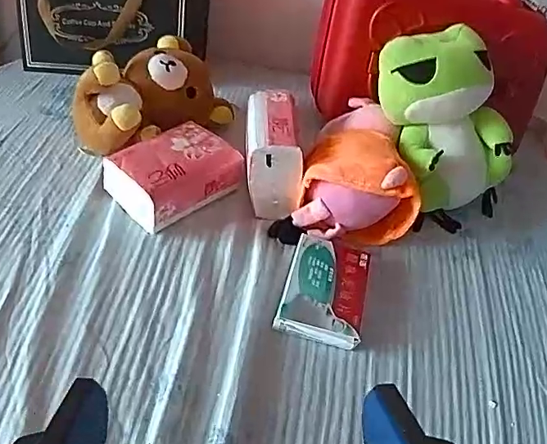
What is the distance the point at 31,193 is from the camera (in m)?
0.488

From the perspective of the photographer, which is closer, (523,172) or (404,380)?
(404,380)

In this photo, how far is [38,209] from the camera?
0.470 m

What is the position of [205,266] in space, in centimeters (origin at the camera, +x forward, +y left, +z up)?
(44.4, 6.1, -4.0)

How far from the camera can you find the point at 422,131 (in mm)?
501

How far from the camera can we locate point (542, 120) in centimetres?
73.0

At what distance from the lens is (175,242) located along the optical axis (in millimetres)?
463

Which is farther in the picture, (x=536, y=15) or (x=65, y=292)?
(x=536, y=15)

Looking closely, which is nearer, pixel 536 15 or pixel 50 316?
pixel 50 316

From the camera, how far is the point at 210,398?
34.8 cm

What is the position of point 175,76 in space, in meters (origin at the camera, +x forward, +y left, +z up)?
(0.532, 0.105, 0.162)

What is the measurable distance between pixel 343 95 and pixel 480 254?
240mm

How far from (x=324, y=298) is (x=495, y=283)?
202 mm

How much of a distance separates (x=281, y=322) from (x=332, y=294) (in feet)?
0.170

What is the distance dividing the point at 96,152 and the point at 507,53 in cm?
48.9

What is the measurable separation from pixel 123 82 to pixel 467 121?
37.2cm

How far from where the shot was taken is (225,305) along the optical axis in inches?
16.33

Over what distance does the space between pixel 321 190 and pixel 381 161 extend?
6.3 cm

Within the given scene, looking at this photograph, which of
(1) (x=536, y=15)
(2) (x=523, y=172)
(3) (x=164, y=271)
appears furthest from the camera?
(2) (x=523, y=172)

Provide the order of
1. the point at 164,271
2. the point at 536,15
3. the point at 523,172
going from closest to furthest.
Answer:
the point at 164,271
the point at 536,15
the point at 523,172

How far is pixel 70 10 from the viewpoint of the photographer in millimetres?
621

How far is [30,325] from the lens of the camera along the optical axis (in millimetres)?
367

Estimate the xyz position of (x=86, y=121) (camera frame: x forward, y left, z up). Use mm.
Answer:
(510, 199, 111)
